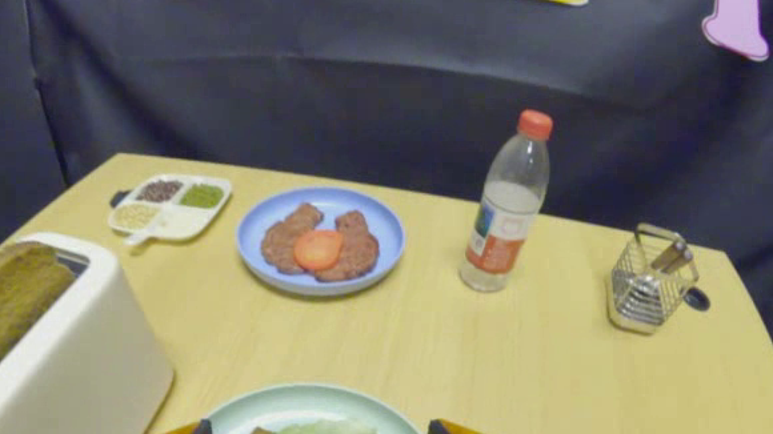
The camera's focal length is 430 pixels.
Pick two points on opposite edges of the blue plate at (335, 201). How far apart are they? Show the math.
Real size ≈ 20.5 cm
Opposite edges: (237, 242), (404, 242)
Apparent size = 404 - 237 = 167 px
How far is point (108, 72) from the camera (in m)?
0.72
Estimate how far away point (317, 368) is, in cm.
38.7
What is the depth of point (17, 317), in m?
0.21
